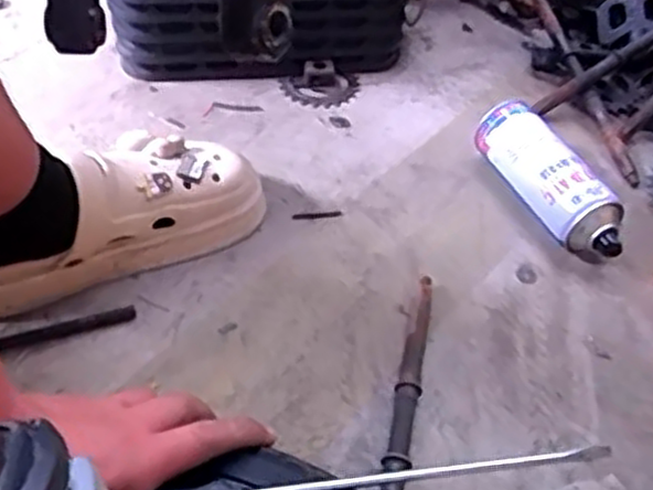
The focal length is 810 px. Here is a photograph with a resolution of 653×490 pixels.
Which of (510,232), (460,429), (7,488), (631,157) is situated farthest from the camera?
(631,157)

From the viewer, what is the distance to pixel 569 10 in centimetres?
103.4

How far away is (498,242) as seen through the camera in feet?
2.524

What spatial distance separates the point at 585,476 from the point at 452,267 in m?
0.224

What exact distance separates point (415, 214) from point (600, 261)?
7.11 inches

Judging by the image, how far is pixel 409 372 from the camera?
64.2 cm

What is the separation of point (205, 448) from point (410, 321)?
288 mm

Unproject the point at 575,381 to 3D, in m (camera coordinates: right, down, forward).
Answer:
(0.205, 0.112, 0.656)

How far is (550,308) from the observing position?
720 mm

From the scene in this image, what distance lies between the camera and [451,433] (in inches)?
24.30

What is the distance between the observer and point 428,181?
2.710 ft

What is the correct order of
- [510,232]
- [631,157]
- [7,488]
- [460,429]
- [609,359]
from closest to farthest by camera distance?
[7,488] < [460,429] < [609,359] < [510,232] < [631,157]

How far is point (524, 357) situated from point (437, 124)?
0.331m

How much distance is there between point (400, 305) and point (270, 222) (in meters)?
0.156

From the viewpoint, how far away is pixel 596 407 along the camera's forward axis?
63.8 centimetres

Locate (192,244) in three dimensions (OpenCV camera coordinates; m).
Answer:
(-0.119, 0.000, 0.723)

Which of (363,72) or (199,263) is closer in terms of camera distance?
(199,263)

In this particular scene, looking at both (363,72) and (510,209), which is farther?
(363,72)

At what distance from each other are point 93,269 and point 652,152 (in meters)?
0.604

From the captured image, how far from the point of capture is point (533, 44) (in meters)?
1.013

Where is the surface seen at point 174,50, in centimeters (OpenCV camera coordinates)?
(-16.7, -21.4, 89.6)

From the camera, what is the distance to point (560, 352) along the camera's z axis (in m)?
0.682

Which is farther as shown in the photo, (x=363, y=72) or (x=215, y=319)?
(x=363, y=72)
